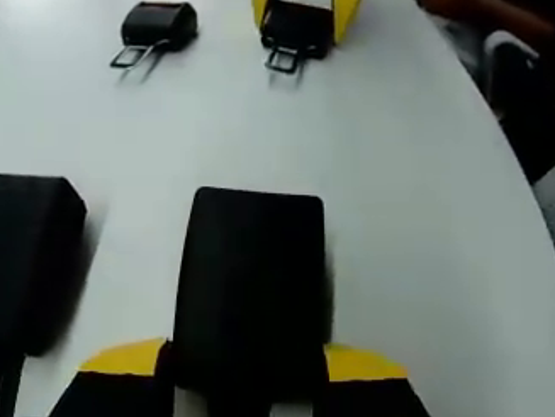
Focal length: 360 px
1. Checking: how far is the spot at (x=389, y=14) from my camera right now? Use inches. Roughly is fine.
About 12 inches.
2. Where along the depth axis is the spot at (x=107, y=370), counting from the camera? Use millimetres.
Roughly 83 millimetres from the viewpoint.
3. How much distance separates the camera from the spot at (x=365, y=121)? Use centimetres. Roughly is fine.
Close to 21 centimetres.
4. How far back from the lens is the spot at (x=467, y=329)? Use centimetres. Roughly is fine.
Maybe 14 centimetres.
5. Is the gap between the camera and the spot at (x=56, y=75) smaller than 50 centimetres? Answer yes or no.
Yes
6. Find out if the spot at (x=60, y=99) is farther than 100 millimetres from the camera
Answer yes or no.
Yes
